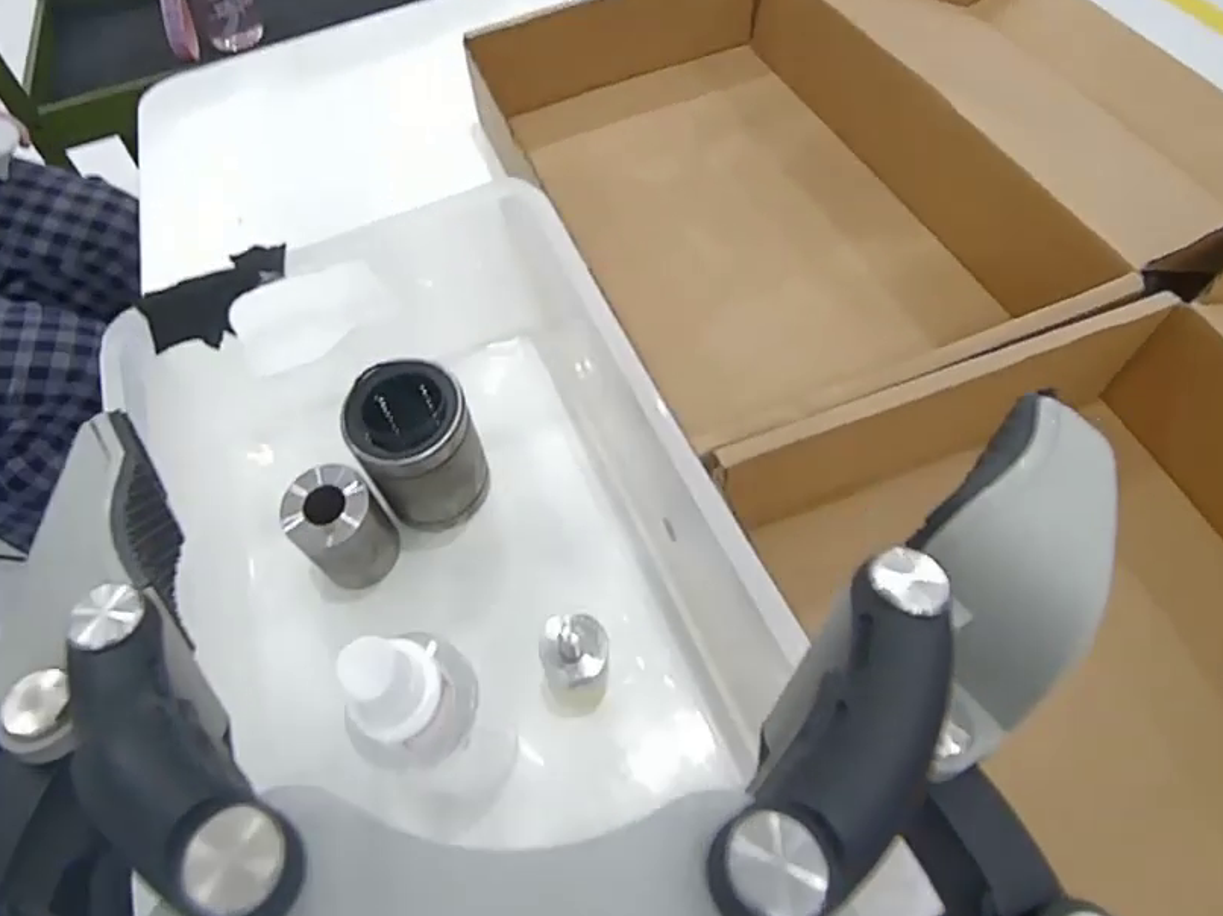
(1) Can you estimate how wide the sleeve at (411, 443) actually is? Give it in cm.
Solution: 4.7
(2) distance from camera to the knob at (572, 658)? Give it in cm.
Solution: 28.4
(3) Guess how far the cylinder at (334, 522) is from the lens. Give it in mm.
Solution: 292
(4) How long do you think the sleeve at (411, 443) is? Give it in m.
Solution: 0.081
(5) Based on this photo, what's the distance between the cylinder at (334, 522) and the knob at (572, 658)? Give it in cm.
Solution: 11.0
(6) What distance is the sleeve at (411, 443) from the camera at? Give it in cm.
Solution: 29.2
